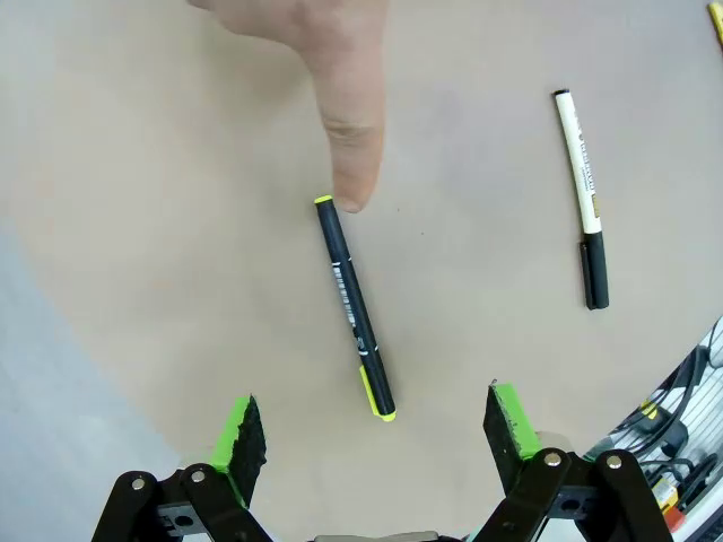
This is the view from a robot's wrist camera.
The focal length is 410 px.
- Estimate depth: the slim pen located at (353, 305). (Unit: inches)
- 8.4 in.
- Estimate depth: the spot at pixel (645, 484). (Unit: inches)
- 2.9 in.
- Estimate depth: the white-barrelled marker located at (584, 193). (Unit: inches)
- 8.5 in.
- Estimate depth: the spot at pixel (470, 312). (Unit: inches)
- 9.1 in.
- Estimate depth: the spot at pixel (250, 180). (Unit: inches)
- 8.0 in.
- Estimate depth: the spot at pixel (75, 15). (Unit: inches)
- 6.7 in.
